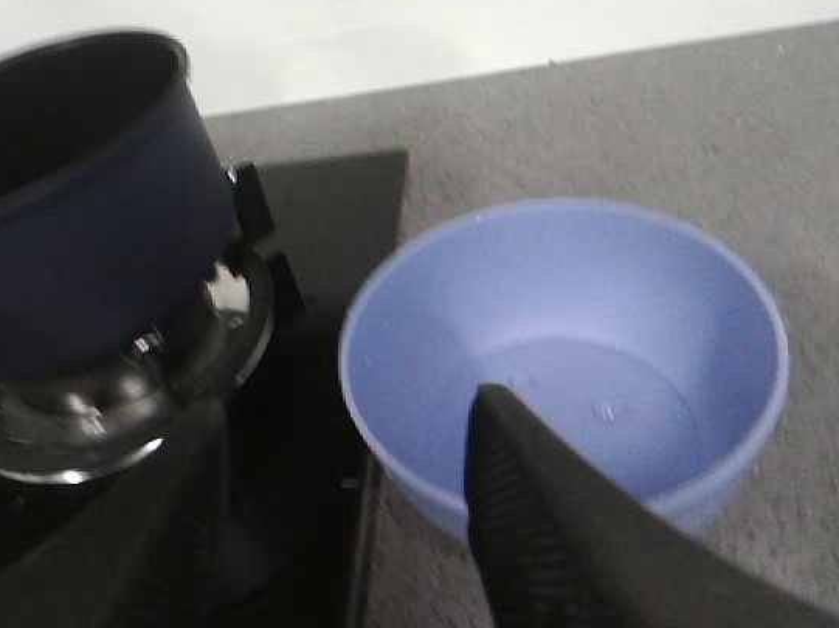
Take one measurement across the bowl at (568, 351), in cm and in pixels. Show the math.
Actual span ≈ 14.3 cm
Edges: (340, 377), (788, 359)
Span in the image = √((788 - 340)² + (377 - 359)²) = 448 px
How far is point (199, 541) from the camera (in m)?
0.094
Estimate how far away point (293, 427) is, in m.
0.350
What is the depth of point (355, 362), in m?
0.288
